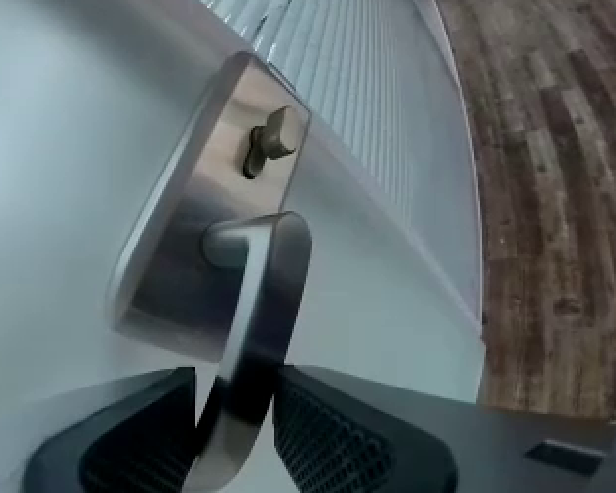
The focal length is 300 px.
camera-to-door handle seen at [259, 304] distance: 0.09 meters
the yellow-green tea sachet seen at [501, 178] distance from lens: no yellow-green tea sachet in this image
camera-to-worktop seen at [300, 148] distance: not visible
